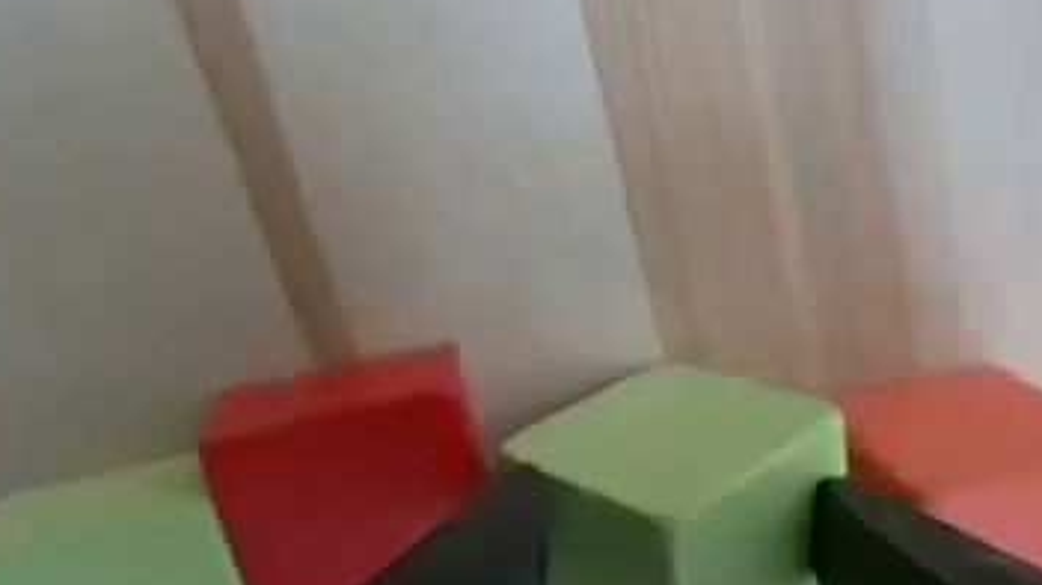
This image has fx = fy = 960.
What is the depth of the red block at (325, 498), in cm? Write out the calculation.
Physical span ≈ 2.9 cm
Edge pixels: (224, 526), (482, 455)
Span in pixels = sqrt((482 - 224)^2 + (526 - 455)^2) = 268 px
Distance = focal length * physical span / span in pixels = 960 * 2.9 / 268 = 10.4 cm
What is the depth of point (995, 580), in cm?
7.6
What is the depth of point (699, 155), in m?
0.115
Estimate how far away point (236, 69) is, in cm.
10.3
